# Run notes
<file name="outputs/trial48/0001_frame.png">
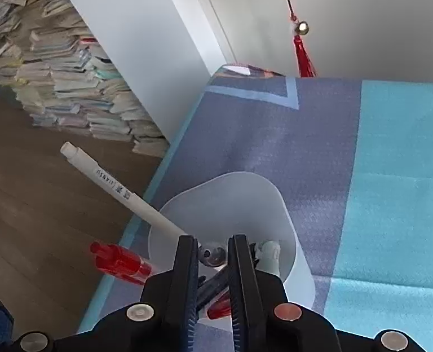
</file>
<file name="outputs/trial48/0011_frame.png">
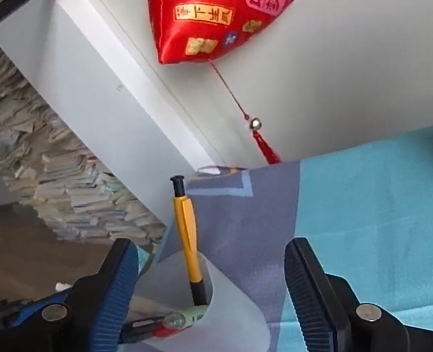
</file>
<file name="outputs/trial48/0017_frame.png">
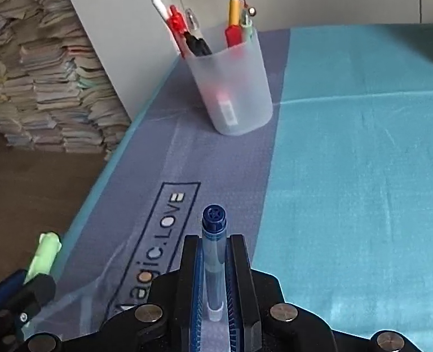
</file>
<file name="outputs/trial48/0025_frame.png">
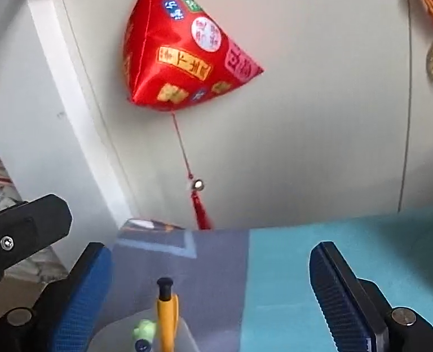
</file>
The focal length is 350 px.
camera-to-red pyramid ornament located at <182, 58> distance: 377 mm
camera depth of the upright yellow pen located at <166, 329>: 185 mm
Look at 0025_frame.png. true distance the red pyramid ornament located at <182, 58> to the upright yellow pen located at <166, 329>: 292 mm
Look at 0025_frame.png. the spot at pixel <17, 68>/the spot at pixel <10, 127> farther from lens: the spot at pixel <10, 127>
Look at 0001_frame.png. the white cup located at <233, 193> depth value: 170 mm
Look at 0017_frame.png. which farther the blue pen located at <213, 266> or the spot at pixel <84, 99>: the spot at pixel <84, 99>
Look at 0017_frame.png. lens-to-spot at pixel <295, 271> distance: 235 mm
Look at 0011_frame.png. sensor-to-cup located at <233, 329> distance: 228 mm
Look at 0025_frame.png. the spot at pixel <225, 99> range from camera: 530 mm
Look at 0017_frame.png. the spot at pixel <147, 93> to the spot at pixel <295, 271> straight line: 748 mm
